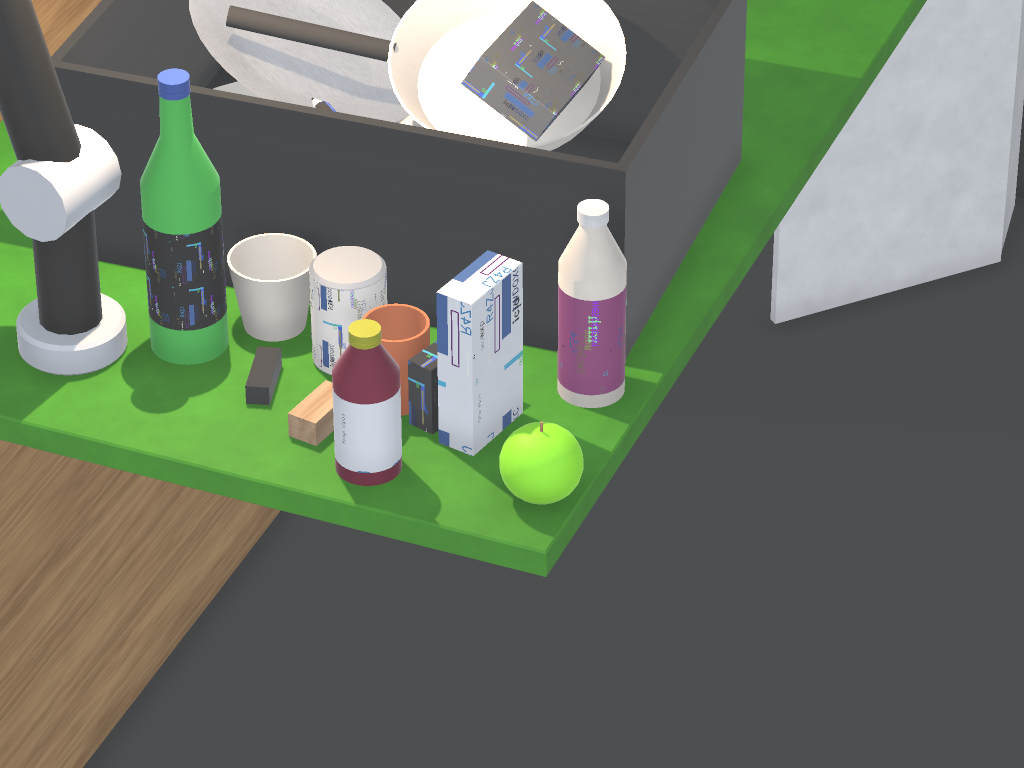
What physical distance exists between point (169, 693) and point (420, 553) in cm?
42.0

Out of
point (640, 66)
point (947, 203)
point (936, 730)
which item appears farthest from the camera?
point (947, 203)

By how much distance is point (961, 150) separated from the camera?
5450 mm

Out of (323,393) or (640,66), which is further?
(640,66)

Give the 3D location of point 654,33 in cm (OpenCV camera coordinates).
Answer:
(14.7, -36.2, 397.5)

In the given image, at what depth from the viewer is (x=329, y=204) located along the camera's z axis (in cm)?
374.4

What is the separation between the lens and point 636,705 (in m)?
4.782

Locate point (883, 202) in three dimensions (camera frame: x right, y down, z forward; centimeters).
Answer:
(52.5, -25.7, 543.7)

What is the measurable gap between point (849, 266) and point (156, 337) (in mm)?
1932

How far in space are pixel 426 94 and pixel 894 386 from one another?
161.0cm

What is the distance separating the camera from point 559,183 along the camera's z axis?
3.637m

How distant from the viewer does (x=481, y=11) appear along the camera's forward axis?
3942mm

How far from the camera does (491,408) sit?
11.829ft

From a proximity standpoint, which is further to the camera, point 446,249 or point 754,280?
point 754,280

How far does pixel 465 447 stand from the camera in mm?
3606

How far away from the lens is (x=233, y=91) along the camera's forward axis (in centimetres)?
399.5

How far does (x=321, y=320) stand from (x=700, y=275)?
1.361 ft
